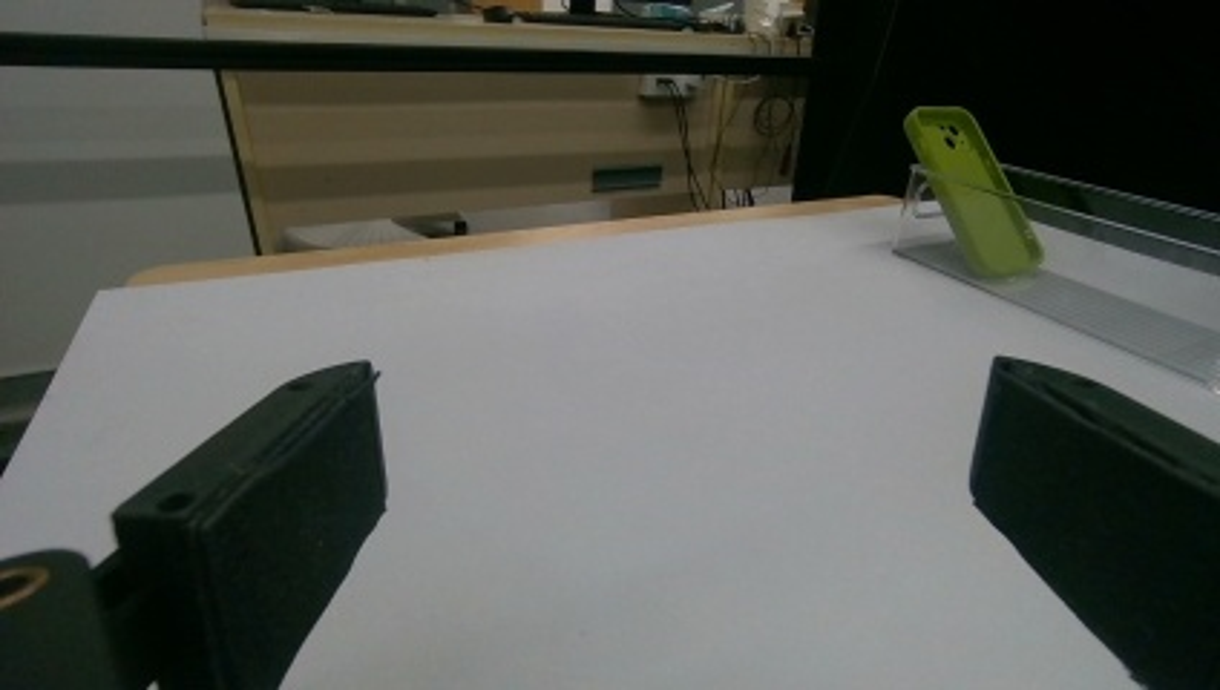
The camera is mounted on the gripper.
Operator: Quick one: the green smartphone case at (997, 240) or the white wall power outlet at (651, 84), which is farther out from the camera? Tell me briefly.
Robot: The white wall power outlet.
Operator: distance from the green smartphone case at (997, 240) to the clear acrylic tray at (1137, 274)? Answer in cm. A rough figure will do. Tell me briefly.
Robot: About 9 centimetres, straight-line.
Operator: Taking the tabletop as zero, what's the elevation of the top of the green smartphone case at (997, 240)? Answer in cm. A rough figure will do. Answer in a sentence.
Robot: It reaches 11 centimetres.
